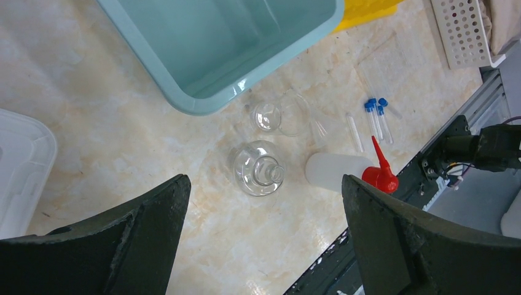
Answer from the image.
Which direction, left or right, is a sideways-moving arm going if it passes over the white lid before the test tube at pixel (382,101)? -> right
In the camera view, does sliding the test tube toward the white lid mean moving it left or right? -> left
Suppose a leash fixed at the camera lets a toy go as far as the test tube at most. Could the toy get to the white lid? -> yes
